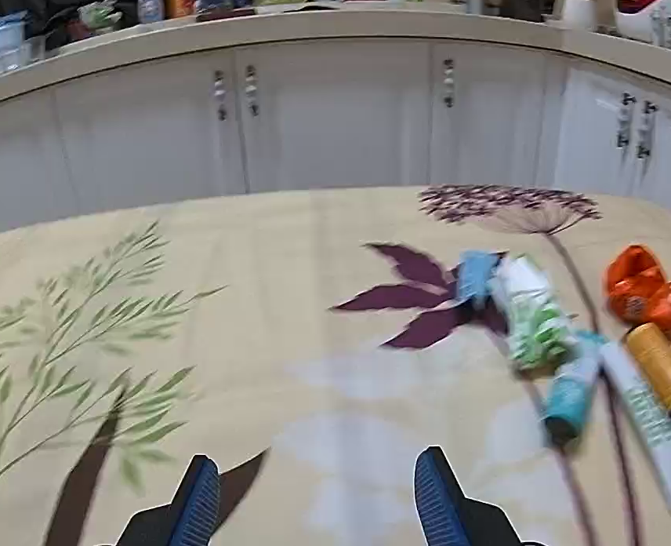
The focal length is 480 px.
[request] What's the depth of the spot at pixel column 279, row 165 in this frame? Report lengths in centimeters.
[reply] The camera is 112.2 centimeters from the spot at pixel column 279, row 165.
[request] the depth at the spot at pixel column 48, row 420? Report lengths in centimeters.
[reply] I'd say 19.8 centimeters.
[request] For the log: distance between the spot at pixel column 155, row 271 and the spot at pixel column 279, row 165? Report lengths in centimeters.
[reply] Somewhere around 83.9 centimeters.
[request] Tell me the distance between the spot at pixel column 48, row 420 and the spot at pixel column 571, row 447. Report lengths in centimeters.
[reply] It's about 24.6 centimeters.
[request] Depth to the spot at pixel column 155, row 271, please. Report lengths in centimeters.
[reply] Looks like 32.3 centimeters.
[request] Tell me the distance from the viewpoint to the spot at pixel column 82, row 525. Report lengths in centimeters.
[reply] 14.9 centimeters.
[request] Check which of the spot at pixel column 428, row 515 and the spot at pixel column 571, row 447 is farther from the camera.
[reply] The spot at pixel column 571, row 447.
